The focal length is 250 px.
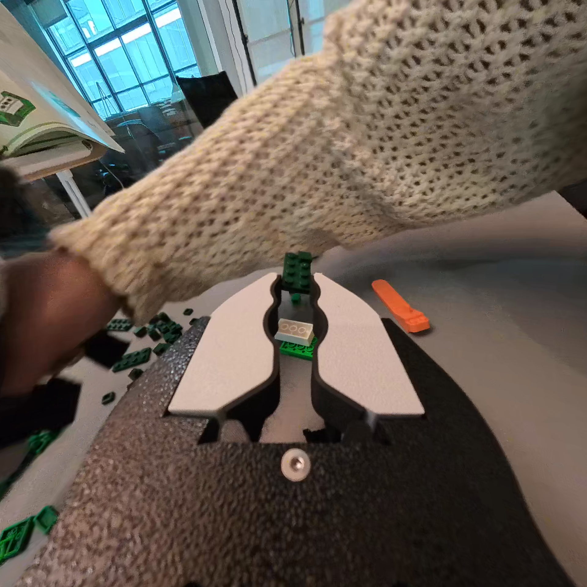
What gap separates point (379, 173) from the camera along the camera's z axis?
15.8cm

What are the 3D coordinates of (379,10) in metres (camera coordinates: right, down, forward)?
(0.042, -0.137, 0.119)

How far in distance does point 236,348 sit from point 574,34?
20.5 cm

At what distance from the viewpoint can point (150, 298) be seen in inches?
6.32

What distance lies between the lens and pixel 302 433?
15.6cm

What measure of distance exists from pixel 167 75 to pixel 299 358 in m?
5.796

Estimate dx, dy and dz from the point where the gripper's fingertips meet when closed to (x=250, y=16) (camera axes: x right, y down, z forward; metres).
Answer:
(-0.592, -3.775, 3.223)

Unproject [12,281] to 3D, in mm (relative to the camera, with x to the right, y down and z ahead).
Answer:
(-129, -6, 113)

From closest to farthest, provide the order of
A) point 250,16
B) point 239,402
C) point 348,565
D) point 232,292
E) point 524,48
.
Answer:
point 348,565 < point 239,402 < point 524,48 < point 232,292 < point 250,16

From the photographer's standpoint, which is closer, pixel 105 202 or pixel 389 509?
pixel 389 509

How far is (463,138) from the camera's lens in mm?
141

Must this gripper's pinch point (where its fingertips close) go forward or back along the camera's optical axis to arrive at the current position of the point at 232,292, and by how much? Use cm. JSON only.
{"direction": "forward", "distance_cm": 15.4}

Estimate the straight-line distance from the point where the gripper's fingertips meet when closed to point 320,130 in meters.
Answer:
0.099

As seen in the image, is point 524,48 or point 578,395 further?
point 578,395

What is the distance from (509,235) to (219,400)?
342mm

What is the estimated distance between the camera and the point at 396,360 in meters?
0.077

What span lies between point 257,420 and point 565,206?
42.3 centimetres

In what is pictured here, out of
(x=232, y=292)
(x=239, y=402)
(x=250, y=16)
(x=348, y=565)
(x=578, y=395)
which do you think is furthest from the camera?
(x=250, y=16)

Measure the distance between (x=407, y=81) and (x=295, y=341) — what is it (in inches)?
6.87

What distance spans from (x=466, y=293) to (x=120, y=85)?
21.502 feet

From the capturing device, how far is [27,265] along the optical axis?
12.1cm

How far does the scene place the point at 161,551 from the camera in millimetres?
39

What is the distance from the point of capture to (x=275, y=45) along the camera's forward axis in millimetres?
3482

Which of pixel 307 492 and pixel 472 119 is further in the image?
pixel 472 119

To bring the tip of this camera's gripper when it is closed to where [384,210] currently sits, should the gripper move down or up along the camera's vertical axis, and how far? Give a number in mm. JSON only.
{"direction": "up", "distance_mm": 50}

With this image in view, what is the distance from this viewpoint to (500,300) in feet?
0.674

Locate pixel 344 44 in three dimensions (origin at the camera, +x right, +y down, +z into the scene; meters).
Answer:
(0.027, -0.132, 0.131)
